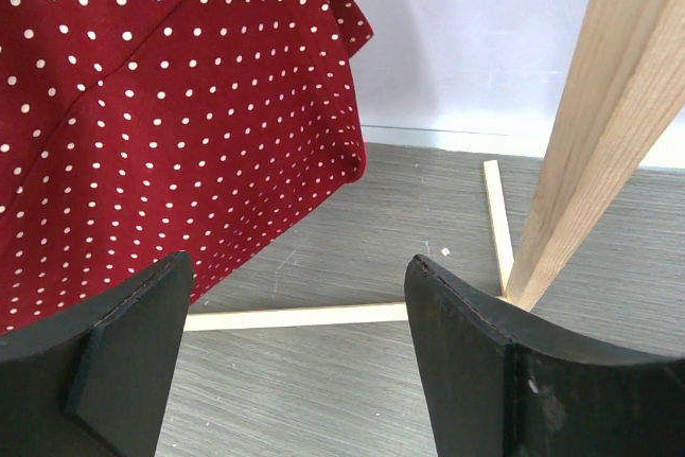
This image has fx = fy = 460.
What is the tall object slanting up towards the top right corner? It is a post of light-coloured wood.
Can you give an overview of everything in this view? A dark red fabric with white polka dots hangs at the upper left, above a grey wood-look surface. Pale wooden strips lie across the surface, and a thicker wooden post rises on the right. Two dark gripper fingers reach in from the bottom, and a whitish panel is in the background.
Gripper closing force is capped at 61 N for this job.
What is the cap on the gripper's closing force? 61 N
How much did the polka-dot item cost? The photo can't show what it cost.
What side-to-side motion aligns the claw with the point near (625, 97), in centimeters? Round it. 6 centimeters to the right or so.
